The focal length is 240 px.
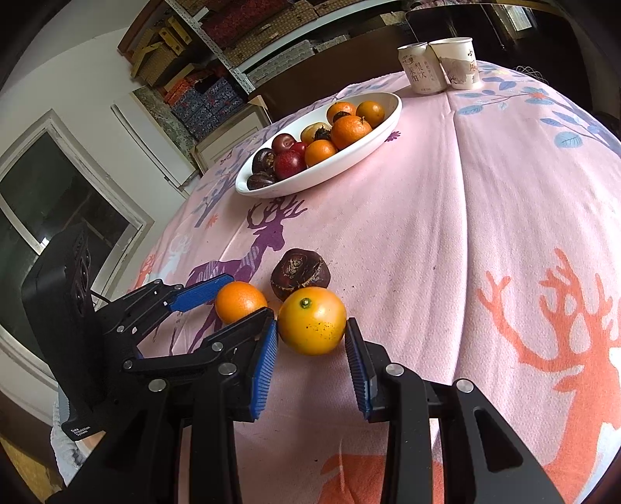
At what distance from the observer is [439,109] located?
0.757ft

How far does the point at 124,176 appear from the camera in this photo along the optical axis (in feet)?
3.350

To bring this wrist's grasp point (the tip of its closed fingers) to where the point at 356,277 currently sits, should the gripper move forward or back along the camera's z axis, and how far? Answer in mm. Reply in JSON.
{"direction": "forward", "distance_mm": 27}

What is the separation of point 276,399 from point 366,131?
9.58 inches

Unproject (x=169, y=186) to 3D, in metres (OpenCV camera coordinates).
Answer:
(-0.924, -0.509, 1.290)

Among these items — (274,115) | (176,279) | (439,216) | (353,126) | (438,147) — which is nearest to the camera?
(439,216)

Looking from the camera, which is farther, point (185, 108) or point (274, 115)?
point (185, 108)

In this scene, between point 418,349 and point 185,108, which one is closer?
point 418,349

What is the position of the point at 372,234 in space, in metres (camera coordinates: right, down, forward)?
(0.044, -0.022, 0.172)

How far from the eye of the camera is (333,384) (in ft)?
0.384

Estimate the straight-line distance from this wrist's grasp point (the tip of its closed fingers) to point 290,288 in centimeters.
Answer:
3.5

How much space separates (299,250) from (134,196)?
144.9cm

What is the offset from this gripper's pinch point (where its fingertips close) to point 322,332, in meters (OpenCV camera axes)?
(0.004, -0.005, -0.023)

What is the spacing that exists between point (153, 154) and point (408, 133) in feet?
5.133

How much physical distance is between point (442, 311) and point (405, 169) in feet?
0.467

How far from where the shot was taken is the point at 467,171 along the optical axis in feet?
0.500

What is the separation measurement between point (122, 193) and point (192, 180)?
0.522 metres

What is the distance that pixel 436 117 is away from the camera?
0.731 feet

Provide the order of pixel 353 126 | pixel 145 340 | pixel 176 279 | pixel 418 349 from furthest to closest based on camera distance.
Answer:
pixel 176 279 > pixel 145 340 > pixel 353 126 > pixel 418 349

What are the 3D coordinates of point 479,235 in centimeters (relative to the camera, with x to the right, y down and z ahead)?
(10.2, -1.8, 11.9)

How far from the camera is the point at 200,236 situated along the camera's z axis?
1.185 feet

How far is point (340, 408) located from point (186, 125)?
1846mm

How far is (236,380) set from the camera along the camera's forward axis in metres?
0.070

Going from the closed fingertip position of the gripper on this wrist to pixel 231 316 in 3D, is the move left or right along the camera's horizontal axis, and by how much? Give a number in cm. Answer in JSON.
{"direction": "left", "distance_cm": 5.7}

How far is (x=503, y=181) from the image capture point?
12.6 cm

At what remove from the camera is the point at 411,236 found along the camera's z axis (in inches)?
5.89

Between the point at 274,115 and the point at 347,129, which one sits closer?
the point at 347,129
